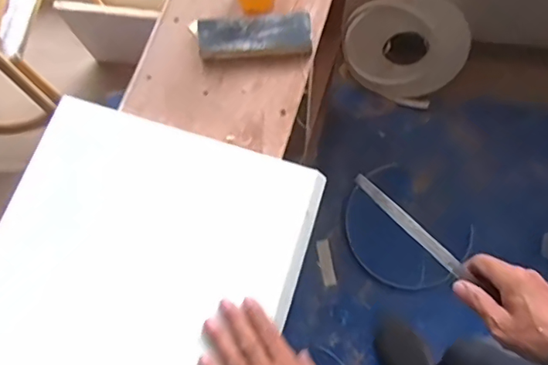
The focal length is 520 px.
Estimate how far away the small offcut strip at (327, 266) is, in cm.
135.3
